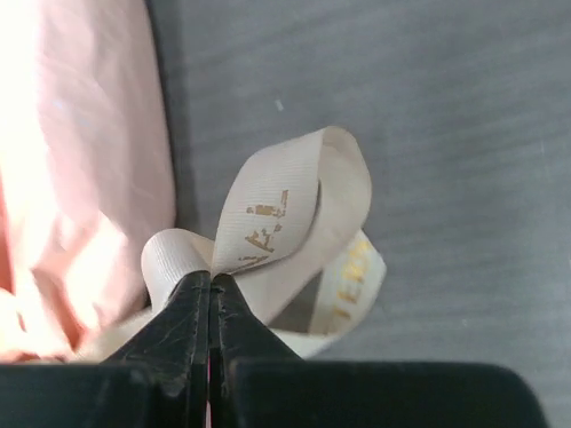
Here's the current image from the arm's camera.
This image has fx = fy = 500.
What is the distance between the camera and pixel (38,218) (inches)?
6.6
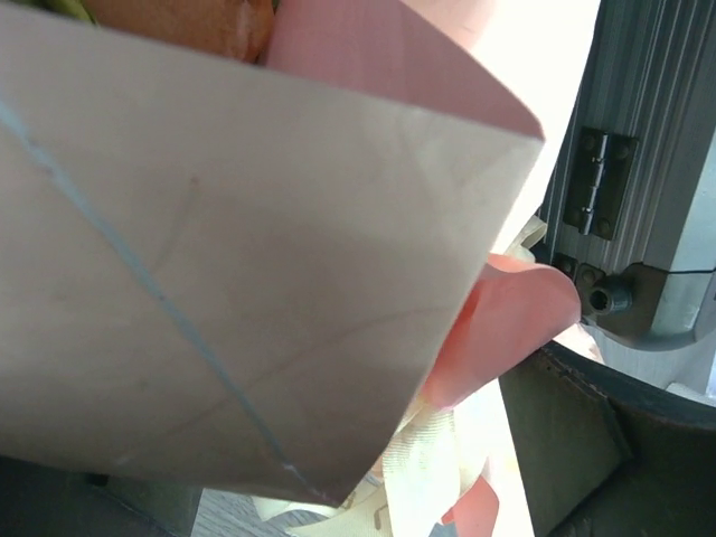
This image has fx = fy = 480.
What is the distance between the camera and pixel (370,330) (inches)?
2.4
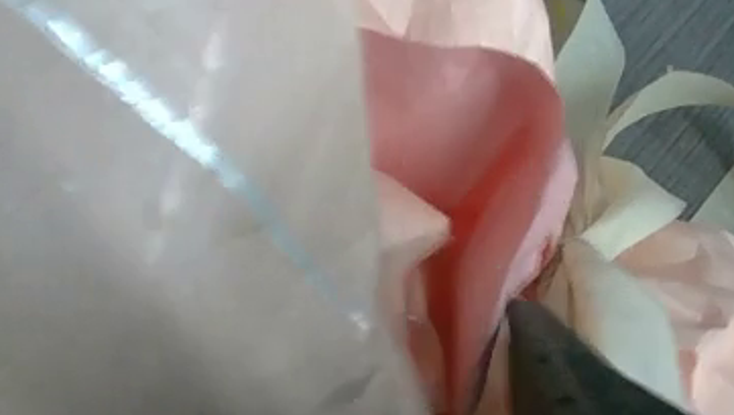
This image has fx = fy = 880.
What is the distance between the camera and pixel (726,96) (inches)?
10.7
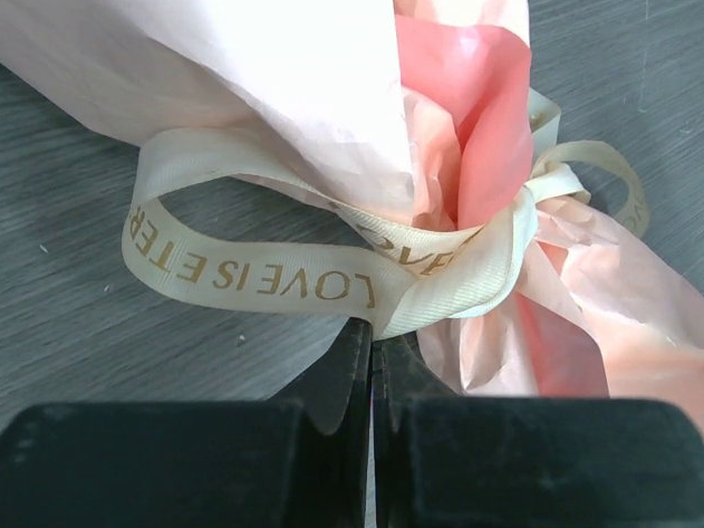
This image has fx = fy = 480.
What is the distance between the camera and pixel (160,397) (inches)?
7.5
